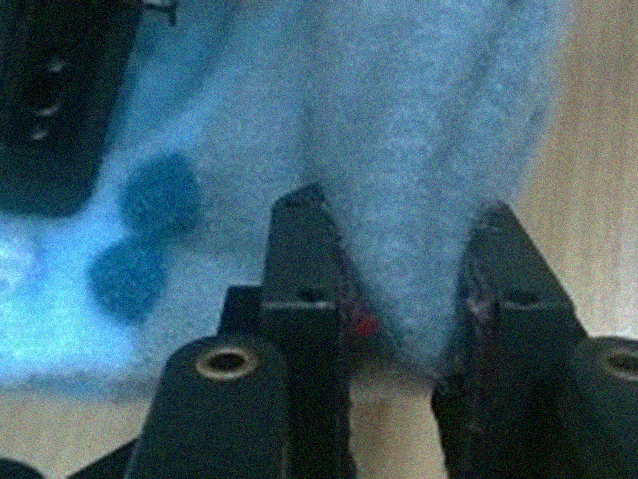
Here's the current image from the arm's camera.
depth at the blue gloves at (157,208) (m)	0.102
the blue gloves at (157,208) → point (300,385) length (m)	0.037
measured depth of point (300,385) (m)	0.078
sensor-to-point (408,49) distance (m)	0.091
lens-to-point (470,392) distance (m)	0.082
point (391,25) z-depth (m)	0.095
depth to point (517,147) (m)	0.097
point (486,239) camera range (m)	0.090
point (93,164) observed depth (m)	0.094
